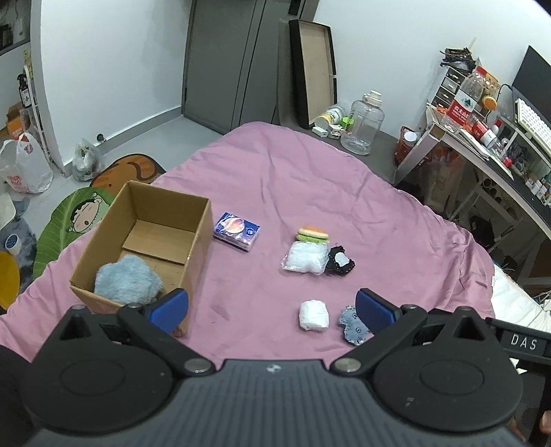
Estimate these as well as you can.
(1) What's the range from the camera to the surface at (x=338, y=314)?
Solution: 393 mm
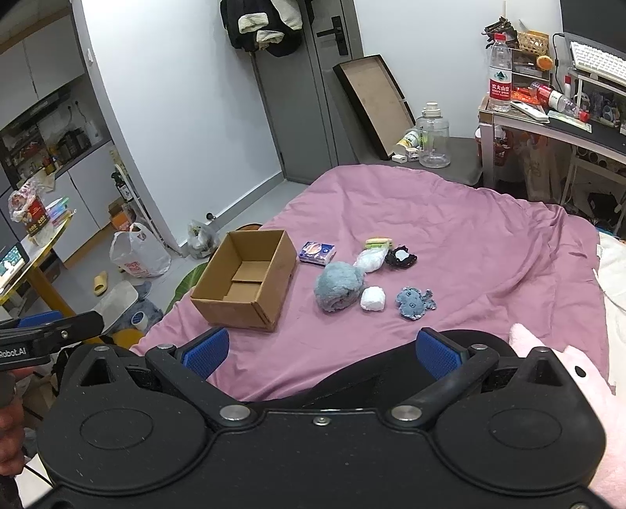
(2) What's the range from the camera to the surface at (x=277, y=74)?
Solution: 1494 mm
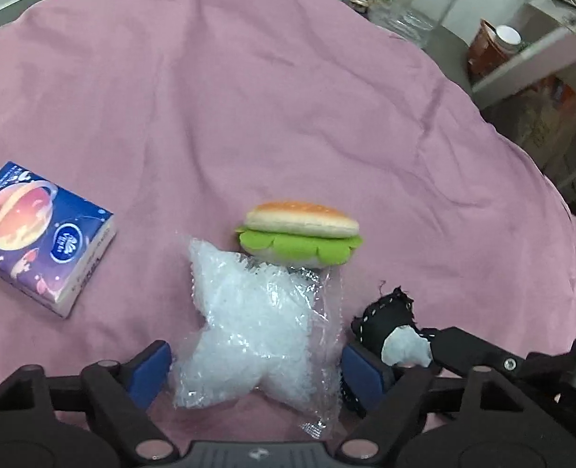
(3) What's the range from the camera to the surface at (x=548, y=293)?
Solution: 265 mm
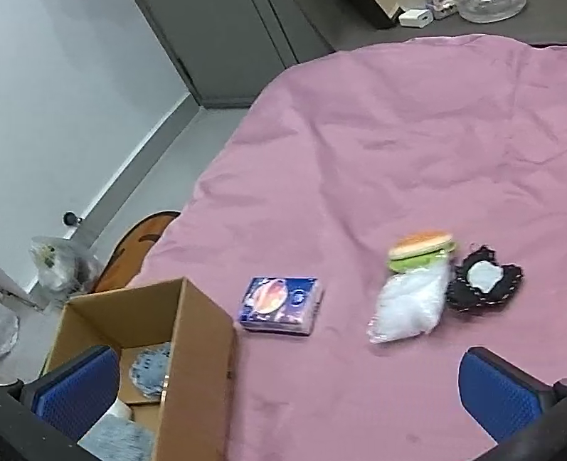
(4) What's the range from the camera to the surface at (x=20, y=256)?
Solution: 1426 mm
